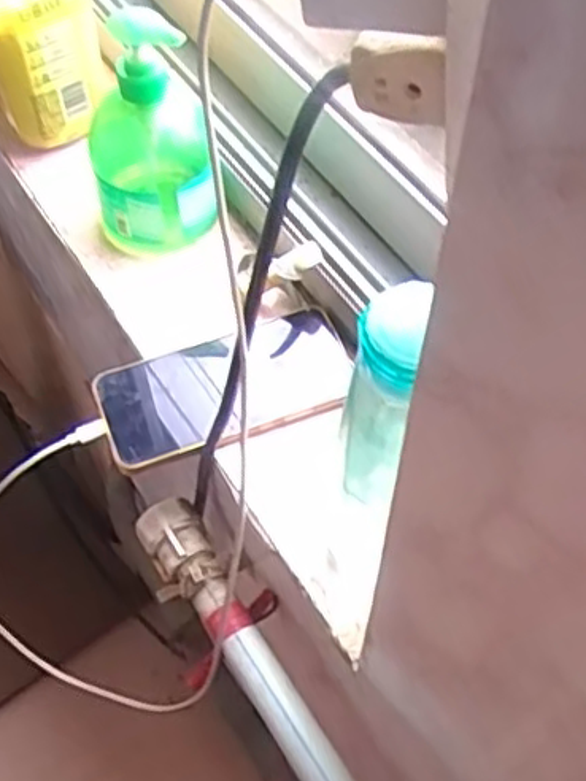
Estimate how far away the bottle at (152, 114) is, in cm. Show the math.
Edge pixels: (122, 7), (170, 252)
Physical size ≈ 16.0 cm
Size in pixels = sqrt((170 - 122)^2 + (252 - 7)^2) = 250 px
Focal length ≈ 910 px
Depth = focal length * physical size / size in pixels = 910 * 16.0 / 250 = 58.2 cm
